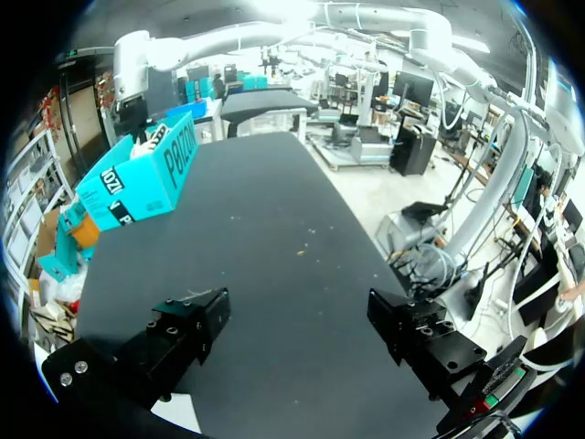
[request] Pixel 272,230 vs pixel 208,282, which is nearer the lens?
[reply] pixel 208,282
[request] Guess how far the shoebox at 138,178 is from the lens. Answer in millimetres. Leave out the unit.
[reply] 302
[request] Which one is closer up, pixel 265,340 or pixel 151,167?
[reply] pixel 265,340
